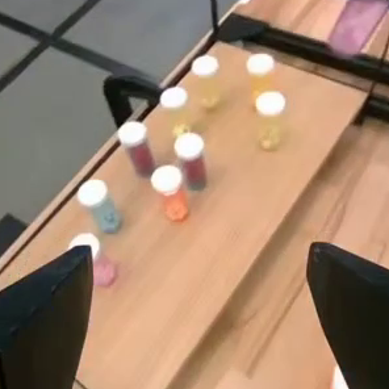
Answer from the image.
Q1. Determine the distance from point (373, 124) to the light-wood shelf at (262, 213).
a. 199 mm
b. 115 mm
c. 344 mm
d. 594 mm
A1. a.

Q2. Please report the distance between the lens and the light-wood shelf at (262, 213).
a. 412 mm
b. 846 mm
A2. a.

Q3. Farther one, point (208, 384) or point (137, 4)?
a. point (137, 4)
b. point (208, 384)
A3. a.

